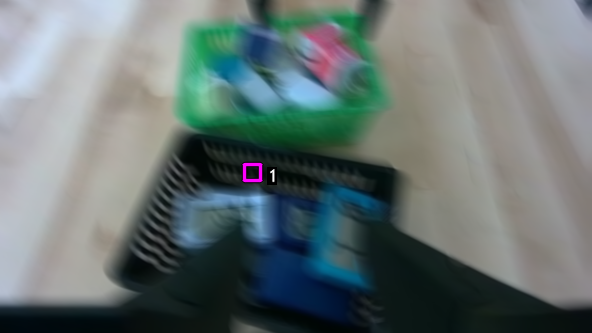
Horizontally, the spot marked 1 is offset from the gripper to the left.
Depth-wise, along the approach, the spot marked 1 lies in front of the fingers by 0.145 metres.
